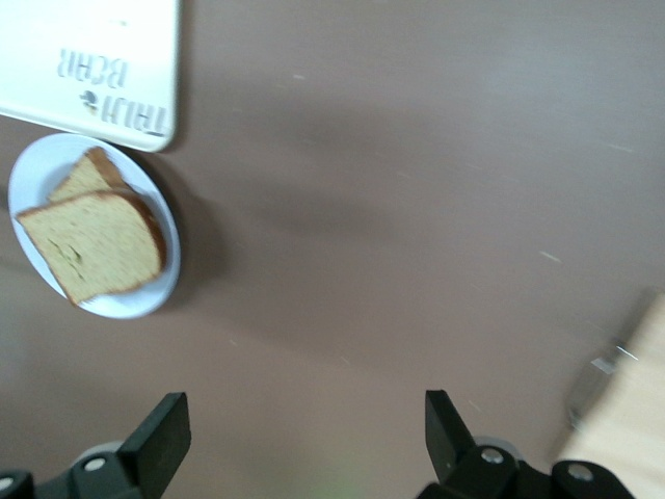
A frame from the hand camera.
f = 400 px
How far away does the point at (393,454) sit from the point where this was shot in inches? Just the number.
20.1
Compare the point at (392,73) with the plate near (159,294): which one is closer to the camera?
point at (392,73)
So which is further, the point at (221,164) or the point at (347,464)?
point at (347,464)
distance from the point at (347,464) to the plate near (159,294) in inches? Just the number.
13.0
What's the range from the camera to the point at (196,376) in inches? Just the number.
21.4
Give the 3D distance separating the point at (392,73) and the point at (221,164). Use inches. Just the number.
7.7
